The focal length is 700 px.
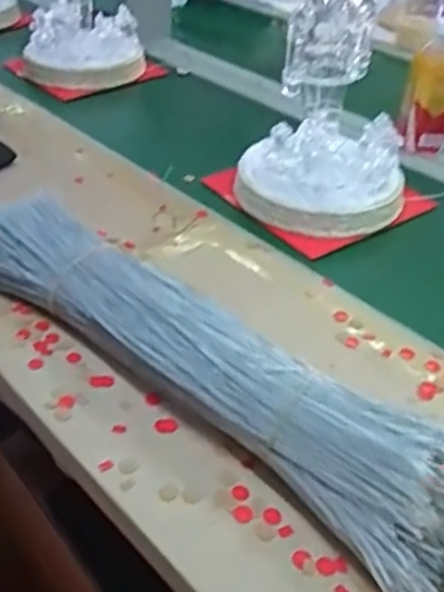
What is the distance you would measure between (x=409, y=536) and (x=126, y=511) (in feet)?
0.660

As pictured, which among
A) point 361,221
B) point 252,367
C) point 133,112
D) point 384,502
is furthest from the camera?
point 133,112

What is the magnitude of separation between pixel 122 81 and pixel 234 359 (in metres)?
0.792

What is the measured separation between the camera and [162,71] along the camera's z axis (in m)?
1.244

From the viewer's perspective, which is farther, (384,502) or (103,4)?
(103,4)

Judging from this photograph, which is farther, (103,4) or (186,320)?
(103,4)

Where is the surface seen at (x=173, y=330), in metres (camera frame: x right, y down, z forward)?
(-0.042, 0.029, 0.594)

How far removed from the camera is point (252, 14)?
5.601 ft

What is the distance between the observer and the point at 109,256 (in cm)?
68.2

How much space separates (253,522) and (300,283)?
0.298m

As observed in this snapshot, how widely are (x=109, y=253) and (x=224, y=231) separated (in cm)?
18.2

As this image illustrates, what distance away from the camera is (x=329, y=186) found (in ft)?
2.753

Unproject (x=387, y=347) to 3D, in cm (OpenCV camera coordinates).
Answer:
(15.9, 4.9, 67.9)

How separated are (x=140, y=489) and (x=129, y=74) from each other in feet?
2.857

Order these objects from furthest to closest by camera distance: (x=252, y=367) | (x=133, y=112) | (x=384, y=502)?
(x=133, y=112)
(x=252, y=367)
(x=384, y=502)

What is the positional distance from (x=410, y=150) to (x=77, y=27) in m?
0.596

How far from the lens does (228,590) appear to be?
473 mm

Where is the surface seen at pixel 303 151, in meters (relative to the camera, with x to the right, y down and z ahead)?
(0.095, -0.172, 0.819)

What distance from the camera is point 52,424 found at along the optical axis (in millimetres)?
581

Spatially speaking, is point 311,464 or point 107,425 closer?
point 311,464

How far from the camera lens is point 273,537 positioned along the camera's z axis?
1.669ft

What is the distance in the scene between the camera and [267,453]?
0.536 meters

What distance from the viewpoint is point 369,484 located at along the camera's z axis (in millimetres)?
495
